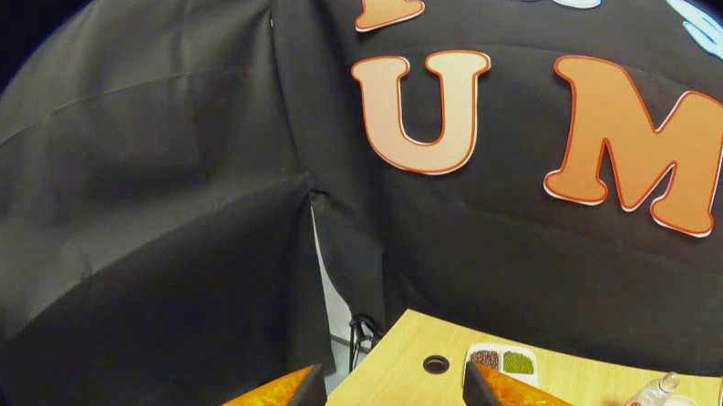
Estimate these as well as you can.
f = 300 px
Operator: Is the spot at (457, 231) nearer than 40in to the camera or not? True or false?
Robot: True
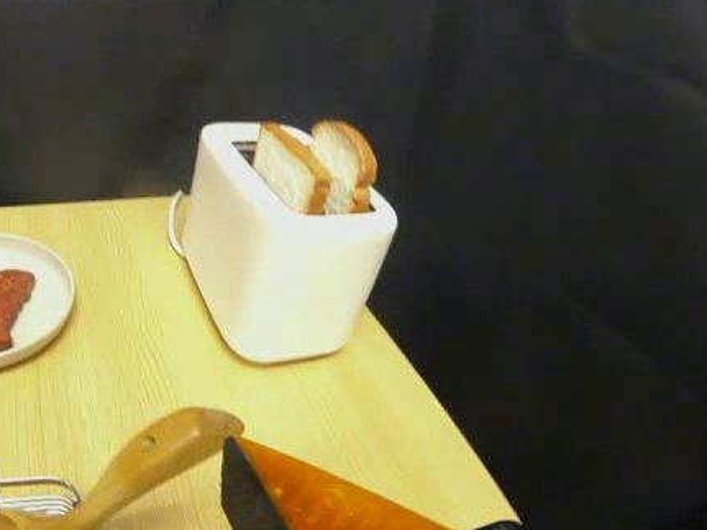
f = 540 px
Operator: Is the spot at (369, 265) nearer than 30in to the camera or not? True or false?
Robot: True
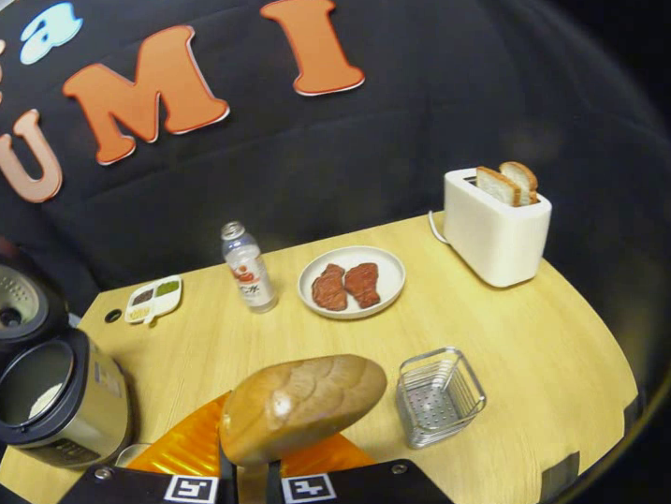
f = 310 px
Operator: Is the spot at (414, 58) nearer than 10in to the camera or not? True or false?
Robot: False
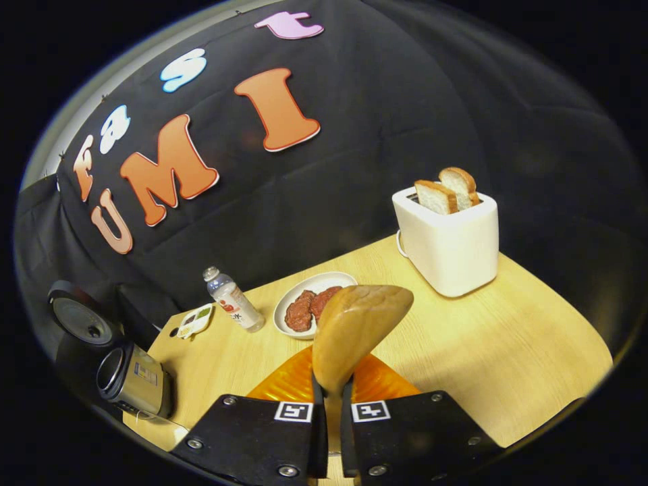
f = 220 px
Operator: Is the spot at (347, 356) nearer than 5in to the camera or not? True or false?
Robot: True
